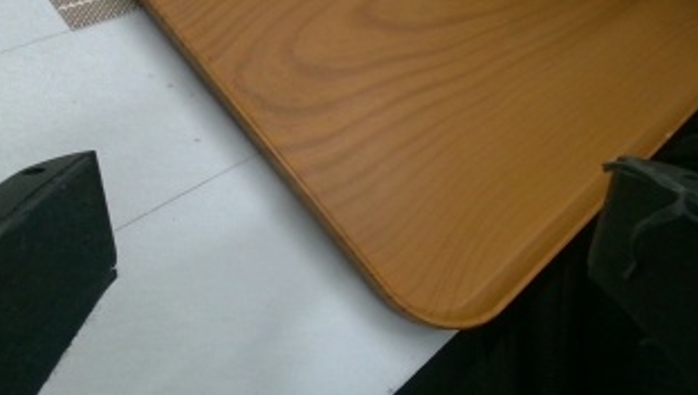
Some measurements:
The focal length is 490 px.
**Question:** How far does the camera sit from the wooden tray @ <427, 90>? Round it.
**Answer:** 25cm

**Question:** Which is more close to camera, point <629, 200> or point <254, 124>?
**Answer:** Point <629, 200>

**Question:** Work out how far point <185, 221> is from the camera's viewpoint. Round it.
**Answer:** 18cm

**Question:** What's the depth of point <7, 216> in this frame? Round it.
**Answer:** 6cm

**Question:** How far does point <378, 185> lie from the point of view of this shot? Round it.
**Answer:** 21cm

